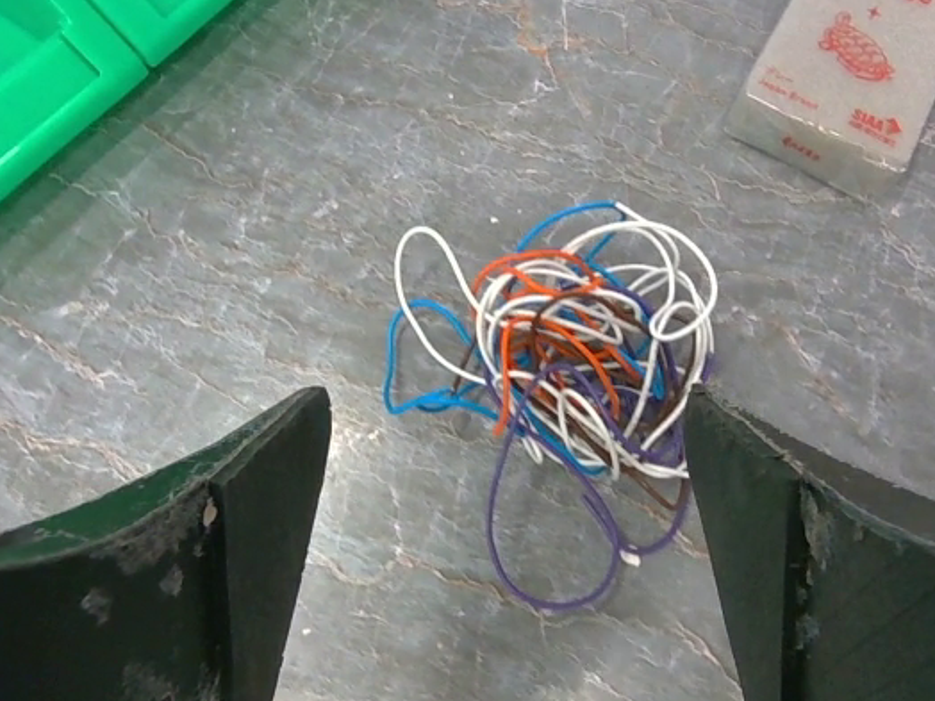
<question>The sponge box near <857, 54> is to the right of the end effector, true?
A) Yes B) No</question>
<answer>A</answer>
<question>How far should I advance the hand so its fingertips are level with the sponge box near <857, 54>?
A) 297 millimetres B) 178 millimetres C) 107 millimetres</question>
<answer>B</answer>
